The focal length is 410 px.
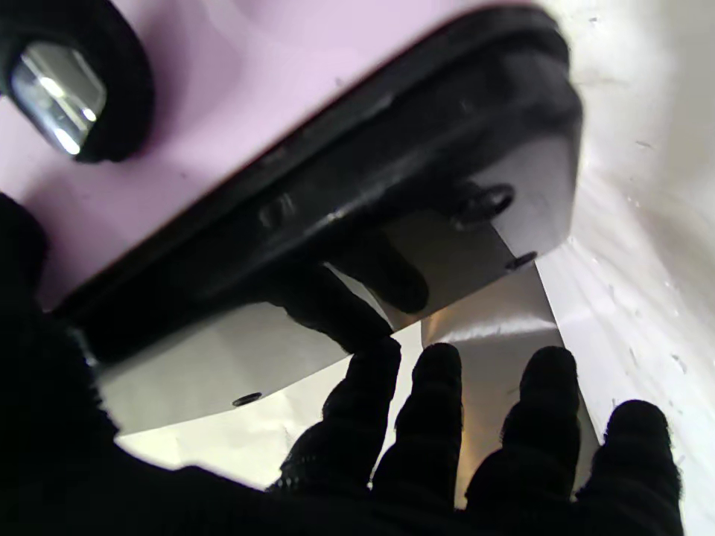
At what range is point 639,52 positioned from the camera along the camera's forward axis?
18.0 centimetres

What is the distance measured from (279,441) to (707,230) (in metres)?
0.507

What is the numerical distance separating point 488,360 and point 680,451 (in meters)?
0.289

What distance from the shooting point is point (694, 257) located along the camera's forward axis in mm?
171

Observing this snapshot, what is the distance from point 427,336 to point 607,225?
12.68 inches

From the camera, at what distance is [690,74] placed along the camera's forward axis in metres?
0.148

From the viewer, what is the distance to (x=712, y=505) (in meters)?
0.205

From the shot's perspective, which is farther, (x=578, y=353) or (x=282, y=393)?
(x=282, y=393)

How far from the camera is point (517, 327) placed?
53.5cm

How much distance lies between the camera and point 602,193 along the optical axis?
262 millimetres

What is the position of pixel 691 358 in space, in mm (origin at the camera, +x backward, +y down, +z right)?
(-194, 47, 174)

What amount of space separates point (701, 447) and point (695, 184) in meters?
0.147

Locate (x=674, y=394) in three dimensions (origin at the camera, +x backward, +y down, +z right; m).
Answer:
(-0.223, 0.075, 0.189)

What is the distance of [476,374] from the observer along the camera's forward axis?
51.0cm

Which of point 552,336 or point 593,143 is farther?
point 552,336

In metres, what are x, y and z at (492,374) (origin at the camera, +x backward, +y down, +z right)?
(-0.506, 0.136, 0.174)

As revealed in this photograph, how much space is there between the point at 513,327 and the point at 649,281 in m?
0.325

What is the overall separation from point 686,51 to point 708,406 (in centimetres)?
16.8

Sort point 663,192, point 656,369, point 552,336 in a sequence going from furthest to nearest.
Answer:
point 552,336
point 656,369
point 663,192

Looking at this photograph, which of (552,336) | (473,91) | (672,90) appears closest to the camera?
(473,91)

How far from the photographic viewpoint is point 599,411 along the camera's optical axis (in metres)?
0.403

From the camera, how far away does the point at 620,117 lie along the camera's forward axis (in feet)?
0.698

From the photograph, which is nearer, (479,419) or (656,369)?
(656,369)
